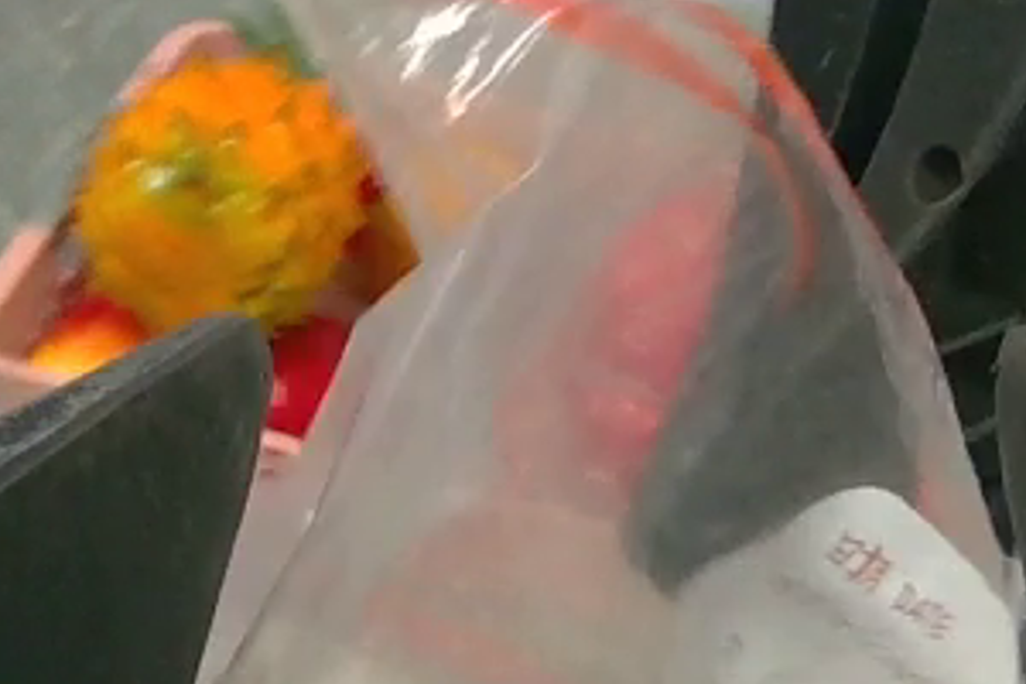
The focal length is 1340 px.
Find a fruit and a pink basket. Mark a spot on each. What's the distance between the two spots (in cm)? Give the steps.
Fruit: at (217, 200), depth ≈ 44.7 cm
Pink basket: at (5, 316), depth ≈ 47.6 cm
Offset in the image plane ≈ 9.6 cm
Depth offset = 47.6 − 44.7 = 2.9 cm
Straight-line distance = √(offset in the image plane² + depth offset²) = √(9.6² + 2.9²) = 10.0 cm
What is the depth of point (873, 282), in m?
0.216
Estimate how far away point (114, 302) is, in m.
0.501
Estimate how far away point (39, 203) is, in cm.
61.8
